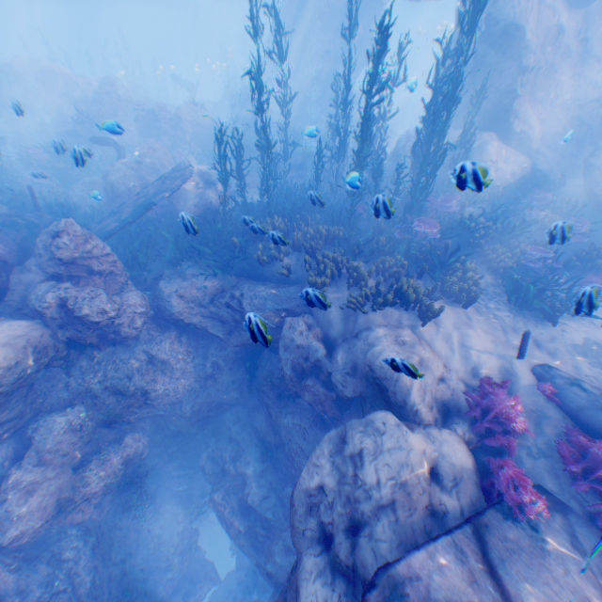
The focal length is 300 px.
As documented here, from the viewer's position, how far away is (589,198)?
535 inches

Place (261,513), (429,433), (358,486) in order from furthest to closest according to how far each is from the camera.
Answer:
(261,513)
(429,433)
(358,486)

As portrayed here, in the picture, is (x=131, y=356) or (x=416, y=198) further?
(x=416, y=198)

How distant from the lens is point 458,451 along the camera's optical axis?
18.7 feet

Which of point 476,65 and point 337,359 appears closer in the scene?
point 337,359

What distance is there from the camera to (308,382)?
8297 mm

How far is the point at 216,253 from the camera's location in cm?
1101

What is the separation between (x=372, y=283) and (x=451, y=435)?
15.4 ft

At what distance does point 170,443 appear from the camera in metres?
11.4

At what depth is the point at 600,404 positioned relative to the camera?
6297 mm

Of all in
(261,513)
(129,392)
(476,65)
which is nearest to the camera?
(129,392)

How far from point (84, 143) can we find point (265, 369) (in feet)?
72.0

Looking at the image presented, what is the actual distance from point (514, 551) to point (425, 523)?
4.05ft

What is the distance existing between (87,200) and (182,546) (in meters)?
16.3

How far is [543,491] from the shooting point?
542 cm

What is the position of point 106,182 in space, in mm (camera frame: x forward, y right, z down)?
(13914, -8979, -5500)

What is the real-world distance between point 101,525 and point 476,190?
12.9 meters

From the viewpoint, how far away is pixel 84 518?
8.60 m

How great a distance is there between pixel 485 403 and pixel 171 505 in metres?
13.5

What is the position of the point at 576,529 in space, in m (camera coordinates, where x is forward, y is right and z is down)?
(4.91, 4.49, 3.72)

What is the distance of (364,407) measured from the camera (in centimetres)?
761

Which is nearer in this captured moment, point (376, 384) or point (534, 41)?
point (376, 384)

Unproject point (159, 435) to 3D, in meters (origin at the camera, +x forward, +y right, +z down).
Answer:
(10.81, -5.09, 4.81)
